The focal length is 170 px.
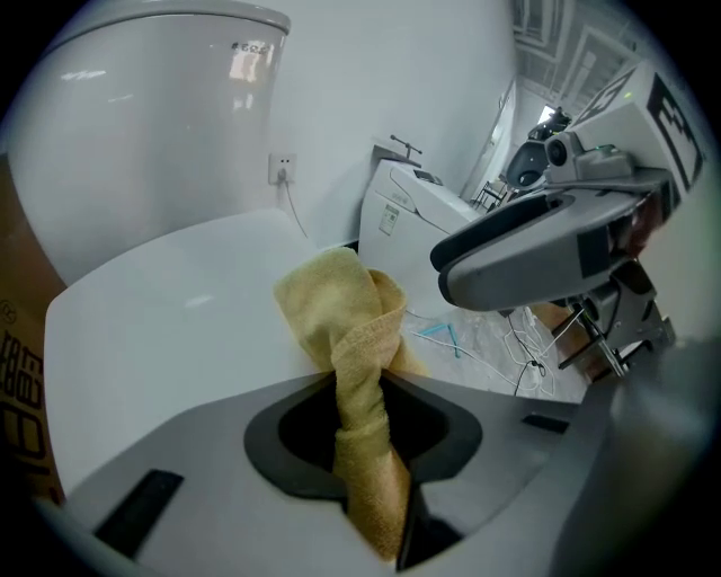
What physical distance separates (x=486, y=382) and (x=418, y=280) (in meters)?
0.605

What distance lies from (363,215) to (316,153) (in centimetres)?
32.6

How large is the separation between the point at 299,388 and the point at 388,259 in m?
0.649

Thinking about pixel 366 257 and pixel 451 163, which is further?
pixel 451 163

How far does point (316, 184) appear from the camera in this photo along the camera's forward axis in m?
0.523

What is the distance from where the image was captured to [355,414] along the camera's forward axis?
0.080m

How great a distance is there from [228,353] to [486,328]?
1.136 meters

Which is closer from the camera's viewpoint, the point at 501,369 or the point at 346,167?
the point at 346,167

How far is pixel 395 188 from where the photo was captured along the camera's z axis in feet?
1.777

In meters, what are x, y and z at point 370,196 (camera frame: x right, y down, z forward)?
(0.042, -0.380, 0.650)

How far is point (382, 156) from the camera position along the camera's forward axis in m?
0.580

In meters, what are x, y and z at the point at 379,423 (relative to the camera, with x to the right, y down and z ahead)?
(0.011, 0.075, 0.081)

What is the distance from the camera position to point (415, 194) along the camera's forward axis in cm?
50.2

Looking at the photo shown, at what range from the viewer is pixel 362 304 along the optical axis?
0.105 meters

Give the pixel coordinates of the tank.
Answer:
(136,125)

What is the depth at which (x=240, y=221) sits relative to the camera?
0.185 meters

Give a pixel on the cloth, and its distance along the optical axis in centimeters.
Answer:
(350,328), 9.7 centimeters

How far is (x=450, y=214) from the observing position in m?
0.454

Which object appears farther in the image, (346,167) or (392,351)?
(346,167)
